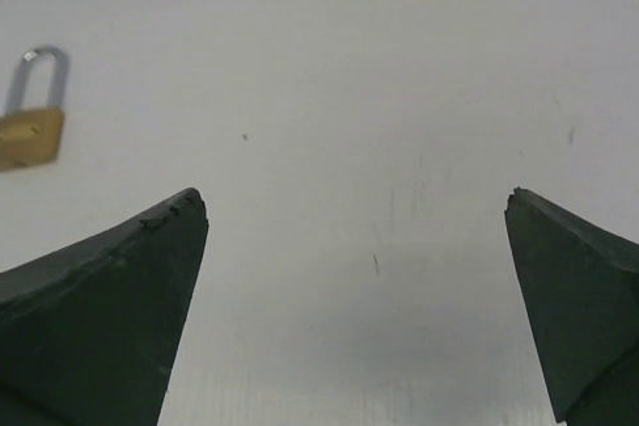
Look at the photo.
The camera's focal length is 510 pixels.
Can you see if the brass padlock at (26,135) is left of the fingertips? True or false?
True.

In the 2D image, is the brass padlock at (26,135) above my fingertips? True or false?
True.

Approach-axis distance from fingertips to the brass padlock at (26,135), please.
I'd say 6.8 inches.

